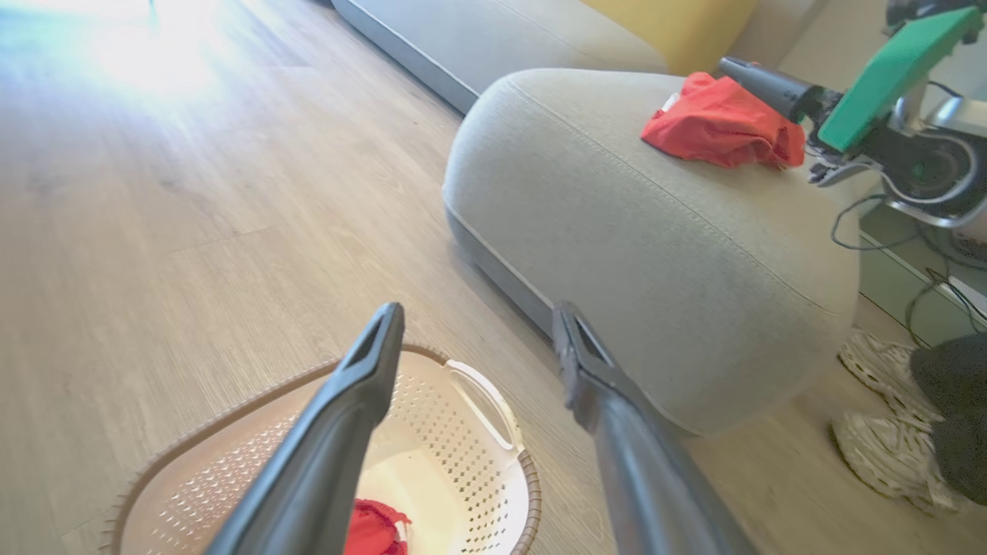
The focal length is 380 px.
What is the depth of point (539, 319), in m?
0.61
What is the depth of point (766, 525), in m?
0.55
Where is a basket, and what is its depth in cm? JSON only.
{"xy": [477, 401], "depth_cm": 38.2}
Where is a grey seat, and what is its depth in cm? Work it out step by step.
Pixel: (655, 254)
Opposite edges: (461, 124), (840, 345)
Apparent span = sqrt((840 - 461)^2 + (345 - 124)^2) = 439 px
Physical span: about 54.9 cm
Distance from the camera = focal length * physical span / apparent span = 380 * 54.9 / 439 = 47.5 cm
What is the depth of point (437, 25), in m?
1.04
